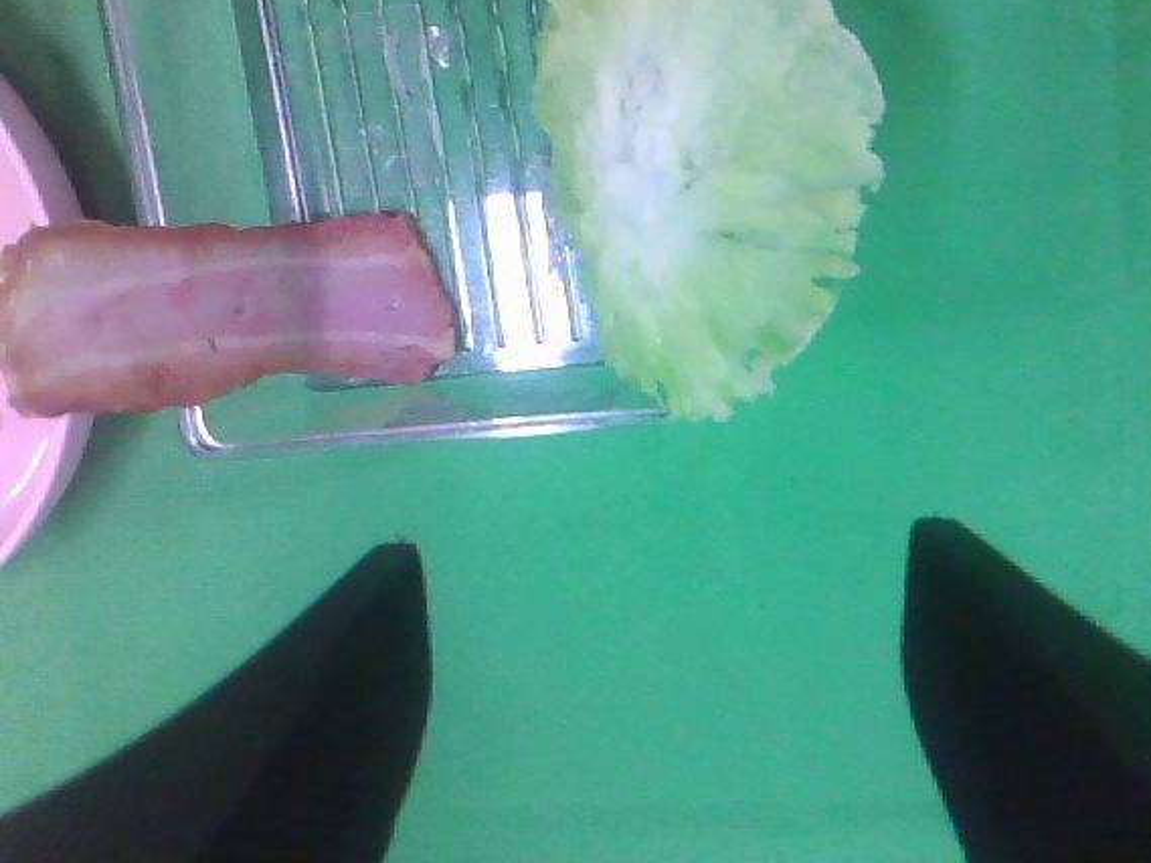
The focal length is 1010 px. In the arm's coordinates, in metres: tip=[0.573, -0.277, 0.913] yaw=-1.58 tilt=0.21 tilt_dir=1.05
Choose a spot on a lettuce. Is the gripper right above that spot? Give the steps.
Lettuce: pixel (709, 100)
Going straight down, the gripper lands at: (725, 357)
Gap right in the picture ~ -0.006 m
Gap up in the picture ~ 0.056 m
Picture right, in the arm's axes = (cos(yaw), sin(yaw)) = (cos(-1.58), sin(-1.58)) = (-0.009, -1.000)
Picture up, in the arm's axes = (-sin(yaw), cos(yaw)) = (1.000, -0.009)
Move = gap right * picture right + gap up * picture up = -0.006 * (-0.009, -1.000) + 0.056 * (1.000, -0.009) = (0.056, 0.005) m
New position = tip + move = (0.573, -0.277) + (0.056, 0.005) = (0.629, -0.272) m
Distance to move = sqrt(0.056**2 + 0.005**2) = 0.056 m
Lined up (within 0.02 m)? 0.056 >= 0.02, so no
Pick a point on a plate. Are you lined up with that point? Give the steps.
Plate: pixel (43, 449)
Going straight down, the gripper lands at: (725, 357)
Gap right in the picture ~ -0.208 m
Gap up in the picture ~ -0.052 m
Picture right, in the arm's axes = (cos(yaw), sin(yaw)) = (cos(-1.58), sin(-1.58)) = (-0.009, -1.000)
Picture up, in the arm's axes = (-sin(yaw), cos(yaw)) = (1.000, -0.009)
Move = gap right * picture right + gap up * picture up = -0.208 * (-0.009, -1.000) + (-0.052) * (1.000, -0.009) = (-0.050, 0.208) m
New position = tip + move = (0.573, -0.277) + (-0.050, 0.208) = (0.523, -0.069) m
Distance to move = sqrt((-0.050)**2 + 0.208**2) = 0.214 m
Lined up (within 0.02 m)? 0.214 >= 0.02, so no
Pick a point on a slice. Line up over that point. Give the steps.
Slice: pixel (124, 318)
Going straight down, the gripper lands at: (725, 357)
Gap right in the picture ~ -0.138 m
Gap up in the picture ~ 0.005 m
Picture right, in the arm's axes = (cos(yaw), sin(yaw)) = (cos(-1.58), sin(-1.58)) = (-0.009, -1.000)
Picture up, in the arm's axes = (-sin(yaw), cos(yaw)) = (1.000, -0.009)
Move = gap right * picture right + gap up * picture up = -0.138 * (-0.009, -1.000) + 0.005 * (1.000, -0.009) = (0.006, 0.138) m
New position = tip + move = (0.573, -0.277) + (0.006, 0.138) = (0.579, -0.139) m
Distance to move = sqrt(0.006**2 + 0.138**2) = 0.138 m
Lined up to begin with (within 0.02 m)? 0.138 >= 0.02, so no
